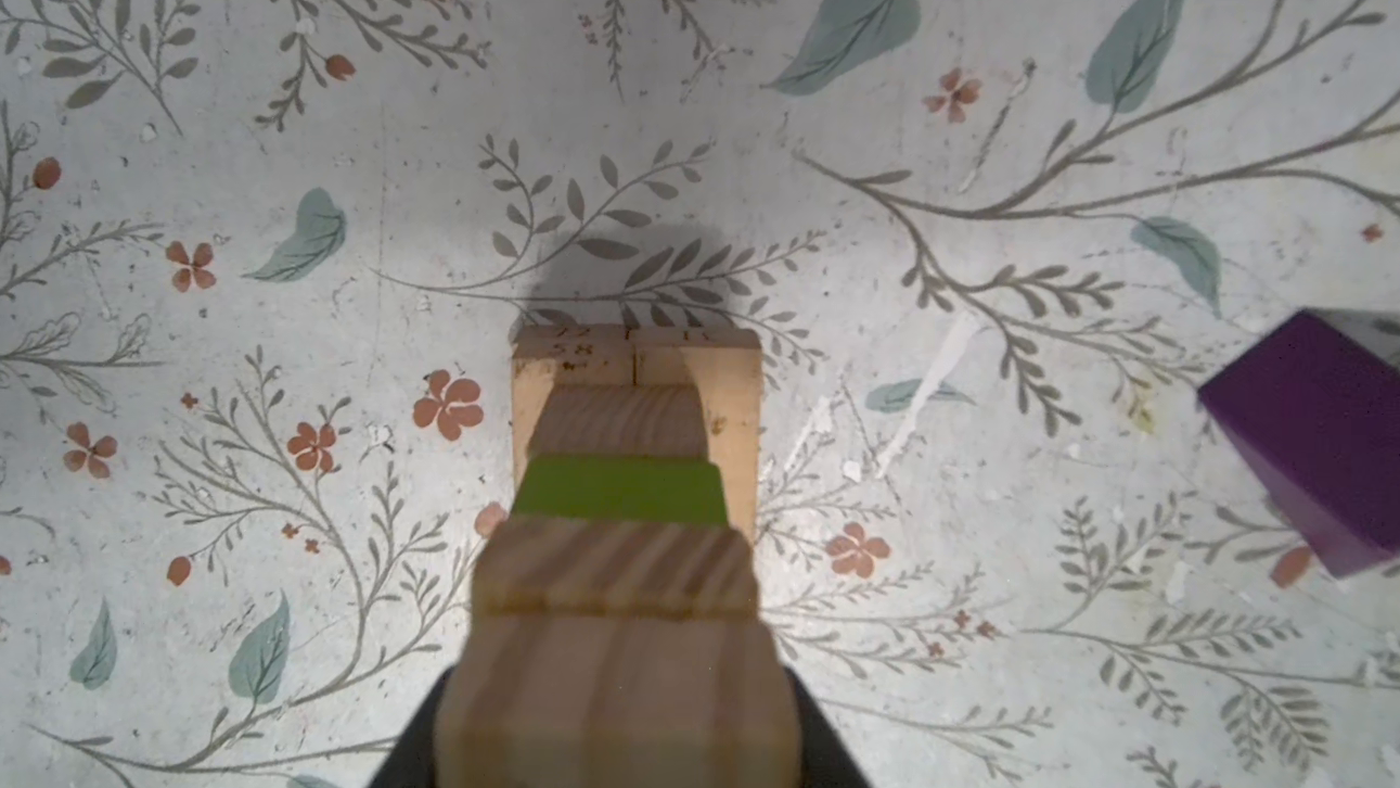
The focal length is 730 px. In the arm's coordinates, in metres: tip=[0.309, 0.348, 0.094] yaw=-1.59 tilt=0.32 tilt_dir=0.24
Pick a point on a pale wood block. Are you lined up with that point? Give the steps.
Pale wood block: pixel (617, 732)
Where the gripper would land: (642, 453)
Offset right in the image ≈ 0.003 m
Offset up in the image ≈ 0.023 m (measured in the arm's xy plane; from this camera angle, the point appears below the landing spot)
Image right, in the arm's axes = (cos(yaw), sin(yaw)) = (cos(-1.59), sin(-1.59)) = (-0.019, -1.000)
Image up, in the arm's axes = (-sin(yaw), cos(yaw)) = (1.000, -0.019)
Move = offset right × image right + offset up × image up = 0.003 × (-0.019, -1.000) + 0.023 × (1.000, -0.019) = (0.023, -0.003) m
Target = tip + move = (0.309, 0.348) + (0.023, -0.003) = (0.332, 0.345) m
Length of the move = √(0.023² + (-0.003)²) = 0.023 m
Lined up (within 0.02 m)? 0.023 ≥ 0.02, so no
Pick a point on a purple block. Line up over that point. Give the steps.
Purple block: pixel (1369, 460)
Where the gripper would land: (642, 453)
Offset right in the image ≈ 0.149 m
Offset up in the image ≈ 0.010 m
Image right, in the arm's axes = (cos(yaw), sin(yaw)) = (cos(-1.59), sin(-1.59)) = (-0.019, -1.000)
Image up, in the arm's axes = (-sin(yaw), cos(yaw)) = (1.000, -0.019)
Move = offset right × image right + offset up × image up = 0.149 × (-0.019, -1.000) + 0.010 × (1.000, -0.019) = (0.007, -0.149) m
Target = tip + move = (0.309, 0.348) + (0.007, -0.149) = (0.316, 0.199) m
Length of the move = √(0.007² + (-0.149)²) = 0.149 m
Lined up to begin with (within 0.02 m)? 0.149 ≥ 0.02, so no
